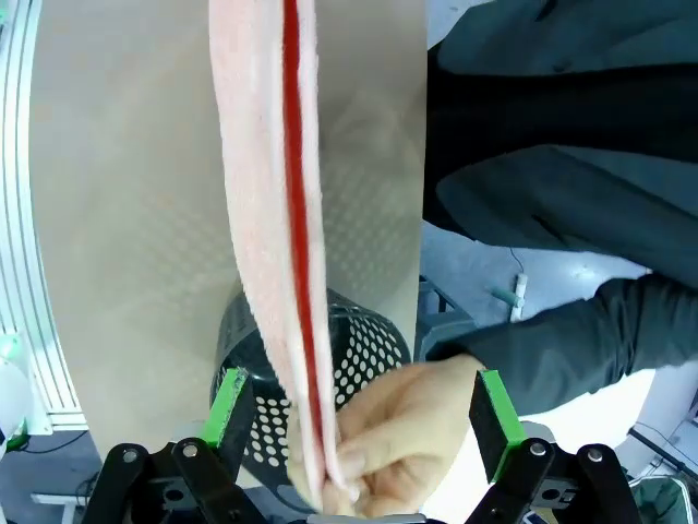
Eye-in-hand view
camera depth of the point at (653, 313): 37 centimeters
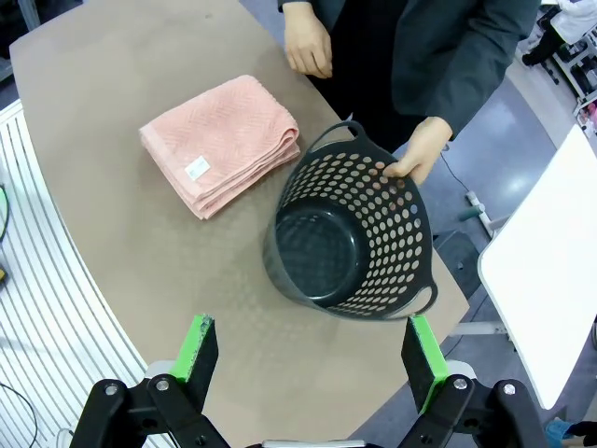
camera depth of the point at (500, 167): 212 centimeters
